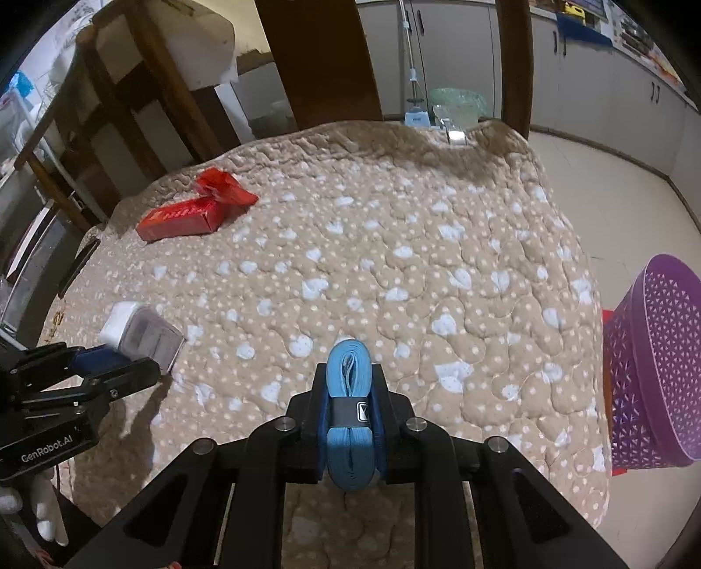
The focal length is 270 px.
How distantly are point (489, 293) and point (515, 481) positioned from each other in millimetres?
107

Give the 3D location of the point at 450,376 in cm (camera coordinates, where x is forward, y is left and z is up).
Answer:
(11.8, -5.0, -3.5)

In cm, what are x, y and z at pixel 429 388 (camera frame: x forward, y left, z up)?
(11.8, -4.0, -4.0)

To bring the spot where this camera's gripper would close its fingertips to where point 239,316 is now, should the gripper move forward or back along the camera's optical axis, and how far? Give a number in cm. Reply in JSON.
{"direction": "forward", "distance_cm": 3.9}

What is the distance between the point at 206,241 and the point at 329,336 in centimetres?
17.0

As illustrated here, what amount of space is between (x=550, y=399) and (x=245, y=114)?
6.088 ft

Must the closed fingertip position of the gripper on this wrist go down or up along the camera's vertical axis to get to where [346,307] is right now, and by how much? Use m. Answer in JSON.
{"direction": "up", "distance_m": 0.033}

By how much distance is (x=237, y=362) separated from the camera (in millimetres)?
150

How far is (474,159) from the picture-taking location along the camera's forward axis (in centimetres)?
21.2

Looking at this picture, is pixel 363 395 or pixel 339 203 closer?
pixel 363 395

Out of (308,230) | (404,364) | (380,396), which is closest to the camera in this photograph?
(380,396)

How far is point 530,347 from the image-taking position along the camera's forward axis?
0.11 meters

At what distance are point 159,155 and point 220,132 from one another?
10.5 centimetres

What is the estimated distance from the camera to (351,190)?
22.3cm

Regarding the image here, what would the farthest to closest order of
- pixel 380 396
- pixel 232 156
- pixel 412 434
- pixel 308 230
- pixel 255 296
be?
pixel 232 156 → pixel 308 230 → pixel 255 296 → pixel 380 396 → pixel 412 434

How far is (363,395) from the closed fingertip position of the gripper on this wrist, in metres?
0.03

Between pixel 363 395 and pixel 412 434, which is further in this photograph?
pixel 363 395

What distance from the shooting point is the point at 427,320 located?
0.14m

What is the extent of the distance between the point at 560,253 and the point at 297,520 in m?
0.21

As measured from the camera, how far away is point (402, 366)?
0.13 m

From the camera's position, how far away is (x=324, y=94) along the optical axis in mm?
211

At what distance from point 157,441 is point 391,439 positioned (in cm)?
15.7

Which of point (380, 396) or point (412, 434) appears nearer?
point (412, 434)

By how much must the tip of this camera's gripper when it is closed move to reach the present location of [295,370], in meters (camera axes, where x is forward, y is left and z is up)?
(0.010, 0.028, 0.000)

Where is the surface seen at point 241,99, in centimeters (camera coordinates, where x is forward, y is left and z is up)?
(118.5, 62.4, 122.0)

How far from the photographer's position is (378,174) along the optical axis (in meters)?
0.23

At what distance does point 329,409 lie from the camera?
9.3 cm
